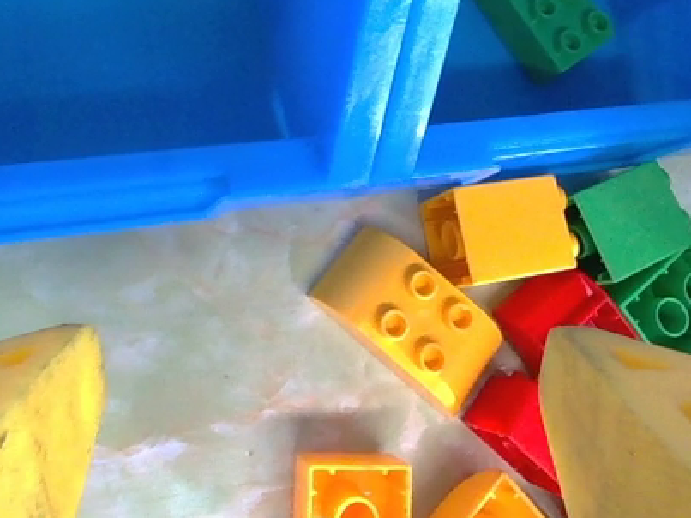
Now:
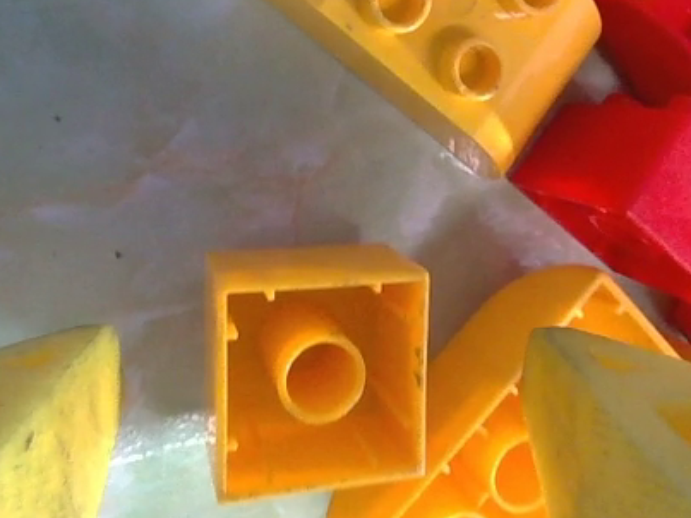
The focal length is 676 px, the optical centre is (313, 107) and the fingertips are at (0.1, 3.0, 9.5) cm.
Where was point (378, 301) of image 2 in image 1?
[385, 480]
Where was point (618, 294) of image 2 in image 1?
[513, 485]
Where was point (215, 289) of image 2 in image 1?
[305, 468]
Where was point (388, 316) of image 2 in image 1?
[390, 489]
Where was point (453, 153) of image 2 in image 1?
[427, 402]
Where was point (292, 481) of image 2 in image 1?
out of view
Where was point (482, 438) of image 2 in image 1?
out of view
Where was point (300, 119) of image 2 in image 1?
[346, 381]
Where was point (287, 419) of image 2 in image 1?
out of view
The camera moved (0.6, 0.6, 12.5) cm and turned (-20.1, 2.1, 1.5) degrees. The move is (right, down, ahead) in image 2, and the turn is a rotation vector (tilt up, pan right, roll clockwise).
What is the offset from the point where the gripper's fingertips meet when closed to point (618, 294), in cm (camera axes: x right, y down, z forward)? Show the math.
Match in image 1: (513, 485)
Lens distortion: small
With the camera's turn undone = (513, 485) rotated by (20.1, -2.1, -1.5) degrees = (471, 209)
Disparity in x = 471 − 618 = -147 px
Pixels from centre = 471 − 313 = 158 px
Depth = (focal length × move right − pixels from centre × move ahead) ÷ disparity = (676 × 0.6 − 158 × 12.5) ÷ (-147) = (405.6 − 1975) ÷ (-147) = -1569.4 ÷ (-147) = 10.7 cm
Right of the camera = (x − centre x) × depth ÷ focal length = (618 − 313) × 10.7 ÷ 676 = 4.8 cm
Down from the camera = (y − centre y) × depth ÷ focal length = (294 − 107) × 10.7 ÷ 676 = 3.0 cm
Offset = (right, down, depth) − fingertips = (4.8, 3.0, 10.7) − (0.1, 3.0, 9.5) = (4.7, 0.0, 1.2) cm
Would closing now pinch that exact spot? maybe
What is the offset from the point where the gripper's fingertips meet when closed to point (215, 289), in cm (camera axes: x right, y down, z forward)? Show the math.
Match in image 1: (305, 468)
Lens distortion: small
With the camera's turn undone = (305, 468) rotated by (20.1, -2.1, -1.5) degrees = (288, 203)
Disparity in y = 203 − 289 = -86 px
Pixels from centre = 203 − 107 = 96 px
Depth = (focal length × move down − pixels from centre × move ahead) ÷ disparity = (676 × 0.6 − 96 × 12.5) ÷ (-86) = (405.6 − 1200) ÷ (-86) = -794.4 ÷ (-86) = 9.2 cm
Right of the camera = (x − centre x) × depth ÷ focal length = (215 − 313) × 9.2 ÷ 676 = -1.3 cm
Down from the camera = (y − centre y) × depth ÷ focal length = (289 − 107) × 9.2 ÷ 676 = 2.5 cm
Offset = (right, down, depth) − fingertips = (-1.3, 2.5, 9.2) − (0.1, 3.0, 9.5) = (-1.4, -0.5, -0.3) cm
Would closing now pinch that exact spot? yes
